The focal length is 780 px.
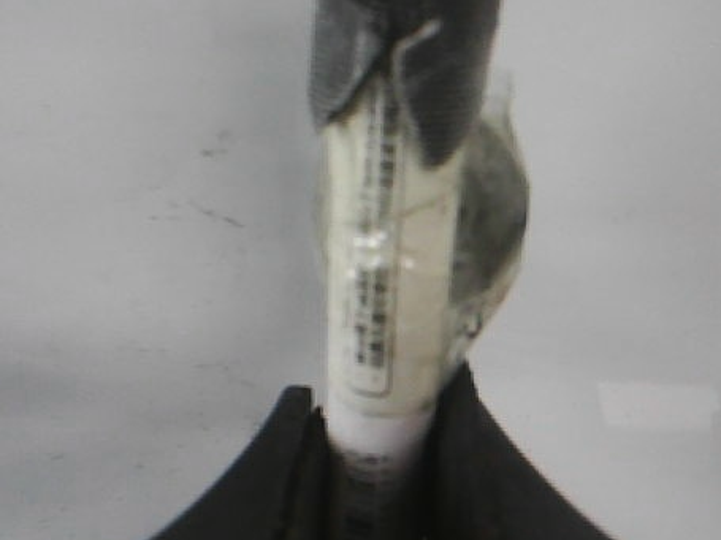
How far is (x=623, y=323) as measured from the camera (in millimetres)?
155

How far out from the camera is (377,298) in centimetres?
9.2

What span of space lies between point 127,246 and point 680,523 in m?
0.14

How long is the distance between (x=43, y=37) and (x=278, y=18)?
0.128ft

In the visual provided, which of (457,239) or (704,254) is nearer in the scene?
(457,239)

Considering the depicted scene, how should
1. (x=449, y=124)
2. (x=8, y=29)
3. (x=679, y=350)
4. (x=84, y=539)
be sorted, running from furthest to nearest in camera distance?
1. (x=84, y=539)
2. (x=679, y=350)
3. (x=8, y=29)
4. (x=449, y=124)

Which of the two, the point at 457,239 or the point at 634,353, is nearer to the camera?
the point at 457,239

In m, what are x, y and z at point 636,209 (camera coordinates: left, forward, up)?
(-0.051, 0.144, 0.011)

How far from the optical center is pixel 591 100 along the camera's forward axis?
0.442 ft

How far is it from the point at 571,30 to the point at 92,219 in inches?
3.62

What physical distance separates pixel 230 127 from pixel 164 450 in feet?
0.25

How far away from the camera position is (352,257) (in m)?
0.09

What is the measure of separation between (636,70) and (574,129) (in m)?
0.01

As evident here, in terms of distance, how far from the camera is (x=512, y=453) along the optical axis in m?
0.09

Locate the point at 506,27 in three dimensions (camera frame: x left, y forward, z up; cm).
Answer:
(-2.4, 12.9, 4.0)

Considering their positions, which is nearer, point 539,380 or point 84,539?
point 539,380

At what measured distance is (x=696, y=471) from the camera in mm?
173

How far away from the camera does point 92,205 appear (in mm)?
146

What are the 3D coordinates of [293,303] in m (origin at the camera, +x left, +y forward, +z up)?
(0.013, 0.155, -0.007)

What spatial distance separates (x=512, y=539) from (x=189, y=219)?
3.70 inches

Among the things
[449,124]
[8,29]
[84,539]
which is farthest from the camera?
[84,539]

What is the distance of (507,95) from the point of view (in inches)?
5.21

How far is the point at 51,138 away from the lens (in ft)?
0.46
